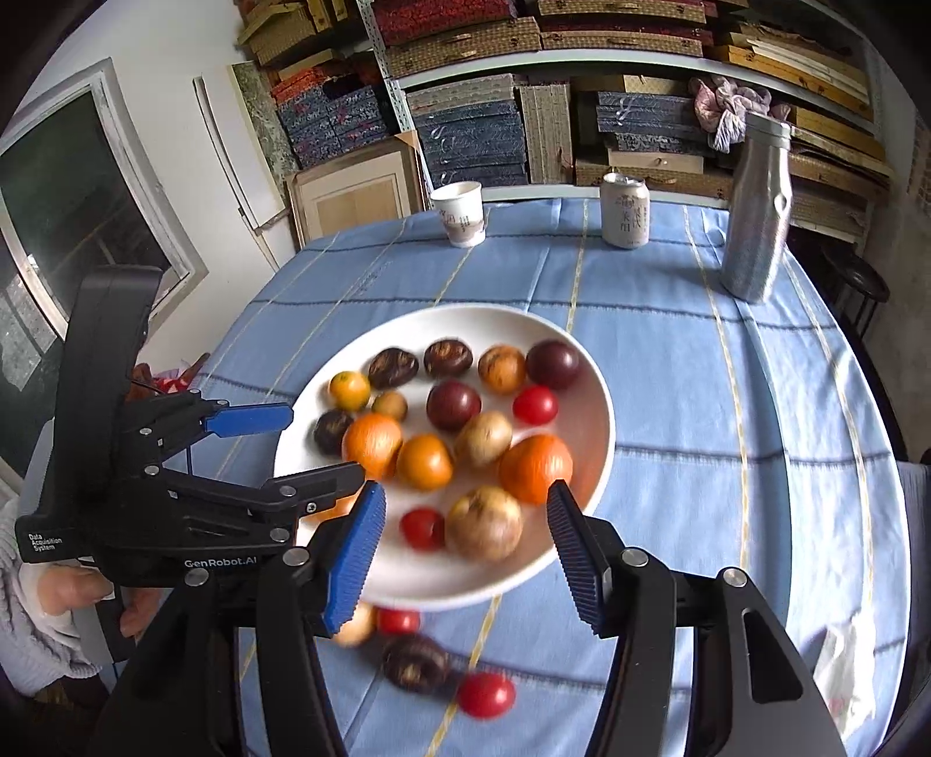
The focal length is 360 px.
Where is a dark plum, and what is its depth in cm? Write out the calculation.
Position in the image: (553, 364)
Opposite edges: (527, 354), (578, 375)
Span in pixels = sqrt((578 - 527)^2 + (375 - 354)^2) = 55 px
Real span: about 4.0 cm
Depth = focal length * real span / span in pixels = 360 * 4.0 / 55 = 26.2 cm
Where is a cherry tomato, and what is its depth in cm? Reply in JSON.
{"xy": [486, 694], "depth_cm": 13.8}
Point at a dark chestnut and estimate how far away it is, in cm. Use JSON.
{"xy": [416, 664], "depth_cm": 15.4}
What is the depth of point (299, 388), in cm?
36.5
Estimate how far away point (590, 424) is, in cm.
23.1
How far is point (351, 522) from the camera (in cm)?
9.6
